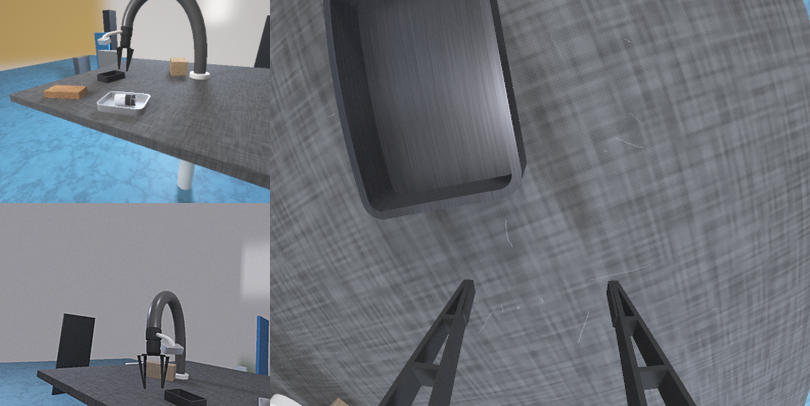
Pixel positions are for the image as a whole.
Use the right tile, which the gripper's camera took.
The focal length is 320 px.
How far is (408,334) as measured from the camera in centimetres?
19.1

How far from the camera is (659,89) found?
14.0cm

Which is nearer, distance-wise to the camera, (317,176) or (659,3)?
(659,3)

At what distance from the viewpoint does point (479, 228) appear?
16.5 centimetres

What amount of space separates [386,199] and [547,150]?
8.2cm

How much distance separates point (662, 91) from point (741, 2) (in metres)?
0.071

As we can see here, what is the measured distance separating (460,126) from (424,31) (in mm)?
51

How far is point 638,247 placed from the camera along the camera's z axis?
166mm

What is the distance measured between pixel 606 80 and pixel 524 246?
9.2 cm

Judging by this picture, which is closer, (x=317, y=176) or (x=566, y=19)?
(x=566, y=19)

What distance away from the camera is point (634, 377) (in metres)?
0.099

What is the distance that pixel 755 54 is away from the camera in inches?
5.15

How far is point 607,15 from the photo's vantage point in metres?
0.130

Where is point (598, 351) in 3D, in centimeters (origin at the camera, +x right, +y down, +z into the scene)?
(3.8, 9.6, 19.0)

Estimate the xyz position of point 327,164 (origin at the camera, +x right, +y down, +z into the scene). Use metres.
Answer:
(-0.121, -0.022, 0.156)

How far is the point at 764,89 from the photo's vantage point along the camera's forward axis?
136mm
